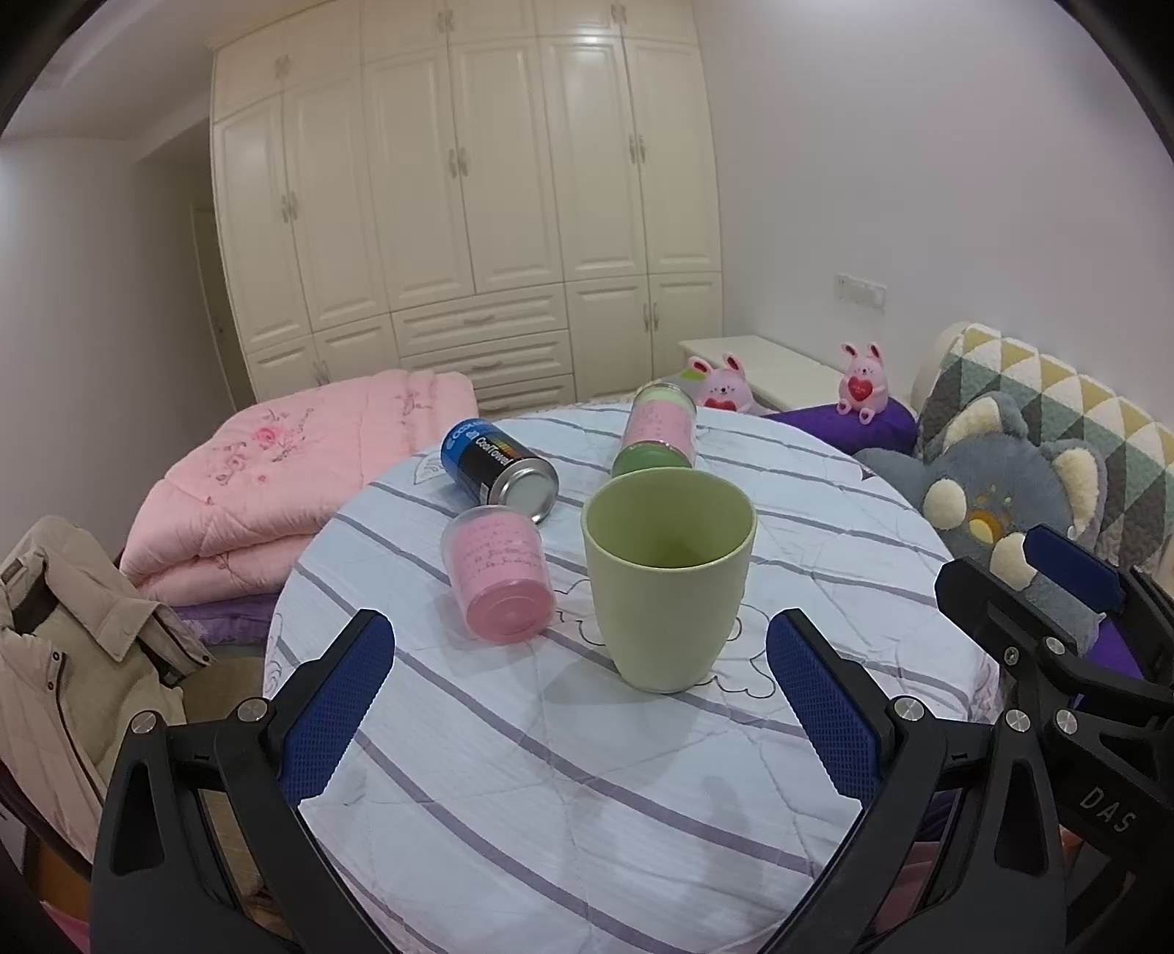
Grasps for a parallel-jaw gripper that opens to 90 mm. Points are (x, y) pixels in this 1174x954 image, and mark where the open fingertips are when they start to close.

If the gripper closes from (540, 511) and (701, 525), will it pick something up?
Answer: No

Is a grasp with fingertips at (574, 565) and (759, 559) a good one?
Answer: Yes

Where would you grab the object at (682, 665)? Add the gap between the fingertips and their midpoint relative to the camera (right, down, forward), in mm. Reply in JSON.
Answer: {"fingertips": [[575, 558], [760, 563]], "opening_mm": 90, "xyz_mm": [42, 37, 210]}

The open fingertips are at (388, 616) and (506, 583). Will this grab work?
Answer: No

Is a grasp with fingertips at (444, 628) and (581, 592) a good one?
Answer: No

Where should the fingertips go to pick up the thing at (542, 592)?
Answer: [[435, 592], [561, 554]]

